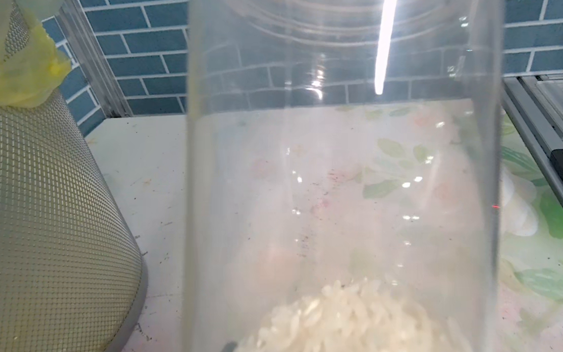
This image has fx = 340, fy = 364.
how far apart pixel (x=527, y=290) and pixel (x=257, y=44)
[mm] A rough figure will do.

roughly 322 mm

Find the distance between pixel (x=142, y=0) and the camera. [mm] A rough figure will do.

602 mm.

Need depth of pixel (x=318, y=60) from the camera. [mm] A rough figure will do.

The depth is 67 mm.

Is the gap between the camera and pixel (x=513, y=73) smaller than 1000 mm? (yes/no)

Yes

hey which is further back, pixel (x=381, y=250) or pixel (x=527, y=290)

Pixel (x=527, y=290) is further.

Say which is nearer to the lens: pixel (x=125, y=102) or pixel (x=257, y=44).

pixel (x=257, y=44)

